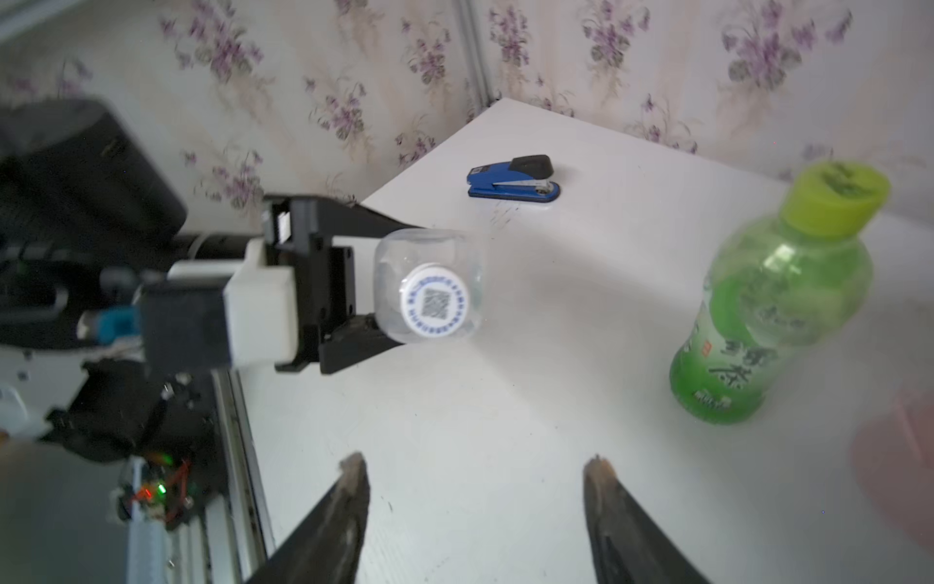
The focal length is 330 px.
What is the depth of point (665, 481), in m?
0.279
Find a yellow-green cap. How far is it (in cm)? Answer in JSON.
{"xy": [838, 193], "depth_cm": 14.2}
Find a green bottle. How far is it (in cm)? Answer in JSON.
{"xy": [789, 276], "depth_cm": 16.5}
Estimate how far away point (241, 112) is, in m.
0.557
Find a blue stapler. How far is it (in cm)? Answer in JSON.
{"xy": [517, 179], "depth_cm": 50.6}
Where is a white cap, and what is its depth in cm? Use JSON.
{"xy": [436, 295], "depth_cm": 14.8}
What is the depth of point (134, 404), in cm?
33.6
